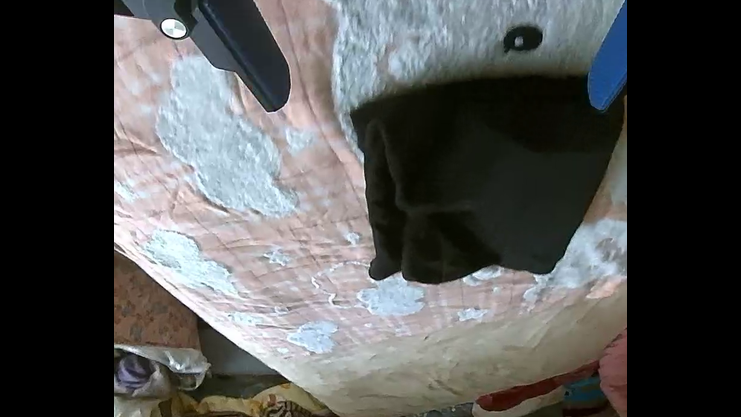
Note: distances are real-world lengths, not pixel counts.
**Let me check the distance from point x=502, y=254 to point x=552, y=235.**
about 61 mm

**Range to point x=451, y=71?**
about 240 mm

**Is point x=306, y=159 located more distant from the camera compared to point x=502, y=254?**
nope

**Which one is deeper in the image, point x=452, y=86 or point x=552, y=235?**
point x=552, y=235

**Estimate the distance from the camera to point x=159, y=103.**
about 240 mm

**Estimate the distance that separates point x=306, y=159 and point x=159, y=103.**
about 130 mm

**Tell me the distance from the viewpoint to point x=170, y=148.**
about 272 mm

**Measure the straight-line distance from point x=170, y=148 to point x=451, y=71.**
about 229 mm

